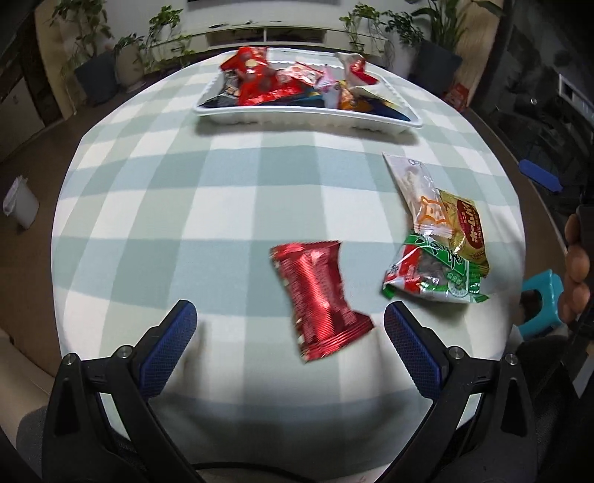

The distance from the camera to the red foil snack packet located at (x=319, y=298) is fourteen centimetres.
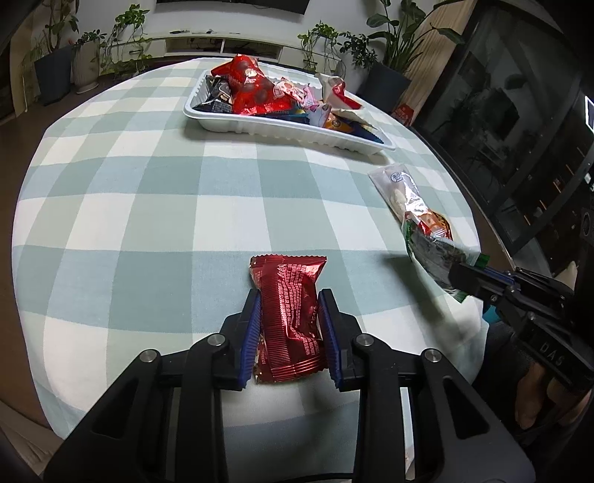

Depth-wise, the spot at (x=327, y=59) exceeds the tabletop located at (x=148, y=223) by one hundred fifty-four centimetres.
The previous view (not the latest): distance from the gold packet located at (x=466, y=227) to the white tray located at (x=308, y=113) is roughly twenty centimetres
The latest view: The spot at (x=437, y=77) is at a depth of one hundred seventy-three centimetres.
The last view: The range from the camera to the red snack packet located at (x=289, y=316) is eleven centimetres.
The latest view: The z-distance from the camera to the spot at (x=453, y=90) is one hundred eighty-nine centimetres.
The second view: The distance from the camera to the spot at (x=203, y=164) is twenty centimetres.
